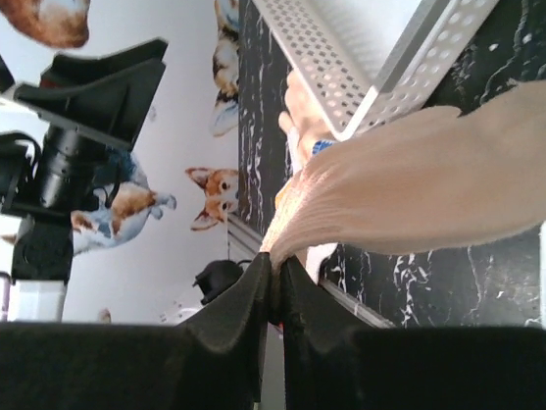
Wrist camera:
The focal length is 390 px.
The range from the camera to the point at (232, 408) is 5.3 centimetres.
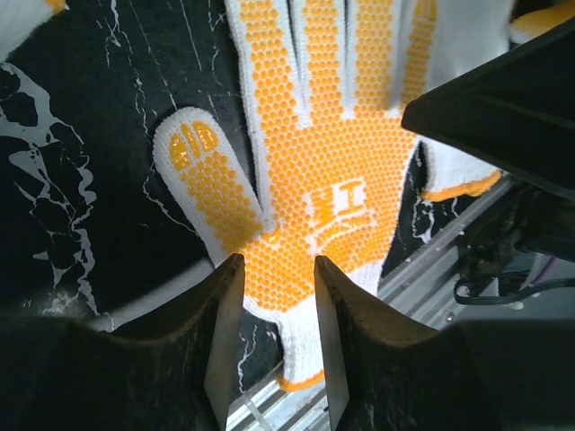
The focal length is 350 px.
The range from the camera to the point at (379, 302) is 9.4 centimetres.
